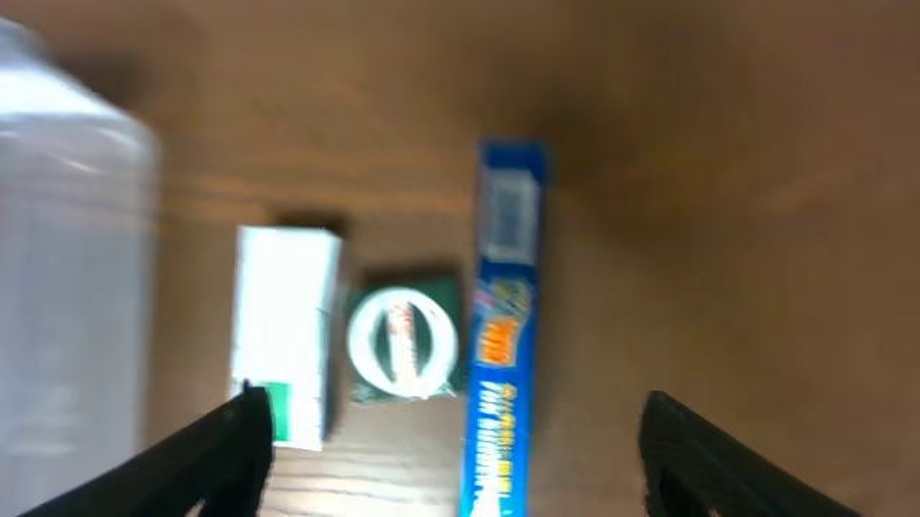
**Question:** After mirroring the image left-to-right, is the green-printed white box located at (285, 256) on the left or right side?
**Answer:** Right

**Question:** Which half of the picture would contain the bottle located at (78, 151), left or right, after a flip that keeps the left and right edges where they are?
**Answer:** Left

